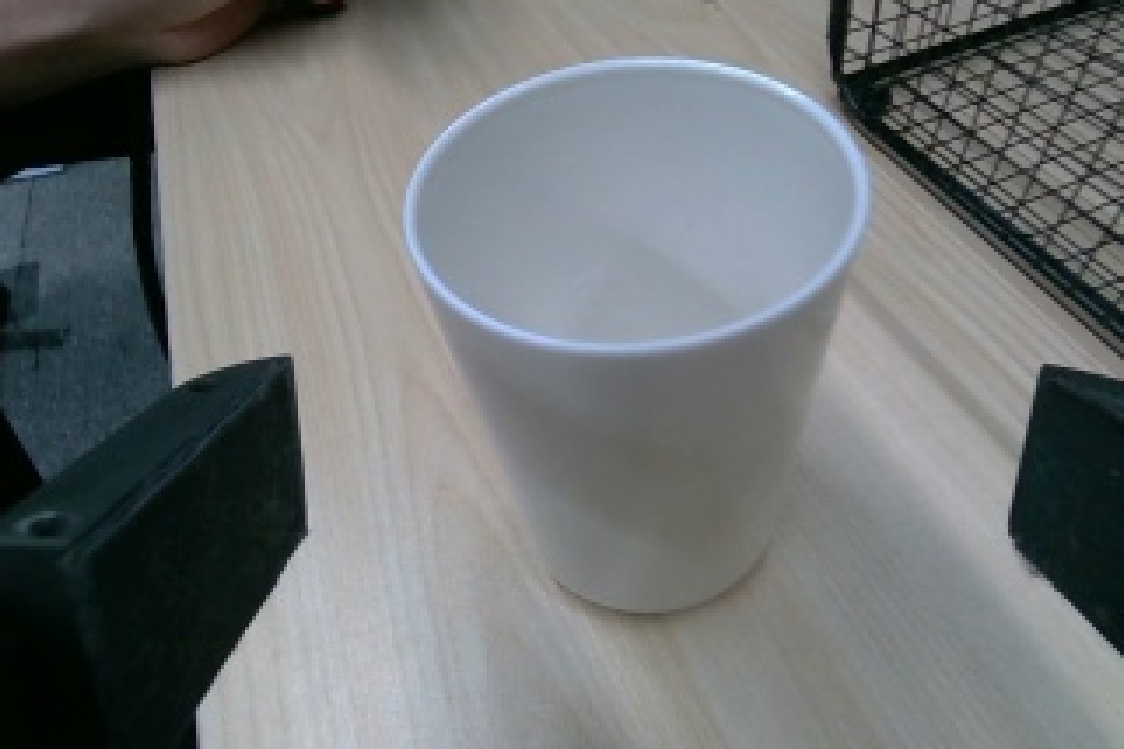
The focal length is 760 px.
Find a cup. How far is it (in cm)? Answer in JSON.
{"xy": [639, 197], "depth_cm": 16.2}
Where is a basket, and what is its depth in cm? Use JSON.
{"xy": [1038, 22], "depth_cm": 32.3}
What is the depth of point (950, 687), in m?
0.16
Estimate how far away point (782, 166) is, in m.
0.14
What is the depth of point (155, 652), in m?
0.06
